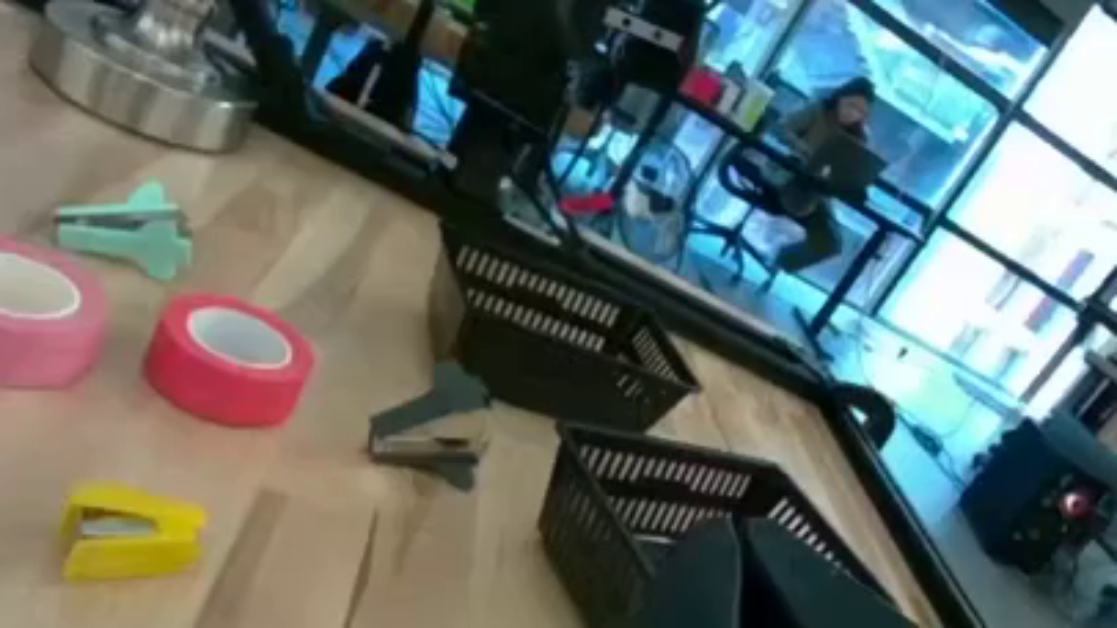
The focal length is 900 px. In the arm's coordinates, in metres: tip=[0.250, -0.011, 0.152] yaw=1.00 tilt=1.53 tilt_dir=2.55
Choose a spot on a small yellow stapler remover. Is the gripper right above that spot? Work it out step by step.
Small yellow stapler remover: at (130, 530)
Where the gripper would land: below the picture
Gap right in the picture ≈ -0.117 m
Gap up in the picture ≈ 0.141 m
Picture right, in the arm's axes = (cos(yaw), sin(yaw)) = (cos(1.00), sin(1.00)) = (0.540, 0.841)
Picture up, in the arm's axes = (-sin(yaw), cos(yaw)) = (-0.841, 0.540)
Move = gap right × picture right + gap up × picture up = -0.117 × (0.540, 0.841) + 0.141 × (-0.841, 0.540) = (-0.182, -0.022) m
Goal = tip + move = (0.250, -0.011) + (-0.182, -0.022) = (0.068, -0.033) m
Distance to move = √((-0.182)² + (-0.022)²) = 0.183 m
Lined up (within 0.02 m)? 0.183 ≥ 0.02, so no
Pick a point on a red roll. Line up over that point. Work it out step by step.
Red roll: at (226, 359)
Where the gripper would land: below the picture
Gap right in the picture ≈ -0.136 m
Gap up in the picture ≈ 0.240 m
Picture right, in the arm's axes = (cos(yaw), sin(yaw)) = (cos(1.00), sin(1.00)) = (0.540, 0.841)
Picture up, in the arm's axes = (-sin(yaw), cos(yaw)) = (-0.841, 0.540)
Move = gap right × picture right + gap up × picture up = -0.136 × (0.540, 0.841) + 0.240 × (-0.841, 0.540) = (-0.275, 0.015) m
Goal = tip + move = (0.250, -0.011) + (-0.275, 0.015) = (-0.025, 0.004) m
Distance to move = √((-0.275)² + 0.015²) = 0.275 m
Lined up to begin with (within 0.02 m)? 0.275 ≥ 0.02, so no
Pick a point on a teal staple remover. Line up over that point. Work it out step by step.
Teal staple remover: at (130, 229)
Where the gripper would land: below the picture
Gap right in the picture ≈ -0.219 m
Gap up in the picture ≈ 0.318 m
Picture right, in the arm's axes = (cos(yaw), sin(yaw)) = (cos(1.00), sin(1.00)) = (0.540, 0.841)
Picture up, in the arm's axes = (-sin(yaw), cos(yaw)) = (-0.841, 0.540)
Move = gap right × picture right + gap up × picture up = -0.219 × (0.540, 0.841) + 0.318 × (-0.841, 0.540) = (-0.386, -0.012) m
Goal = tip + move = (0.250, -0.011) + (-0.386, -0.012) = (-0.136, -0.023) m
Distance to move = √((-0.386)² + (-0.012)²) = 0.386 m
Lined up to begin with (within 0.02 m)? 0.386 ≥ 0.02, so no
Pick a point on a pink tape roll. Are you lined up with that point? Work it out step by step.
Pink tape roll: at (1, 318)
Where the gripper would land: below the picture
Gap right in the picture ≈ -0.198 m
Gap up in the picture ≈ 0.199 m
Picture right, in the arm's axes = (cos(yaw), sin(yaw)) = (cos(1.00), sin(1.00)) = (0.540, 0.841)
Picture up, in the arm's axes = (-sin(yaw), cos(yaw)) = (-0.841, 0.540)
Move = gap right × picture right + gap up × picture up = -0.198 × (0.540, 0.841) + 0.199 × (-0.841, 0.540) = (-0.274, -0.059) m
Goal = tip + move = (0.250, -0.011) + (-0.274, -0.059) = (-0.024, -0.070) m
Distance to move = √((-0.274)² + (-0.059)²) = 0.280 m
Lined up (within 0.02 m)? 0.280 ≥ 0.02, so no
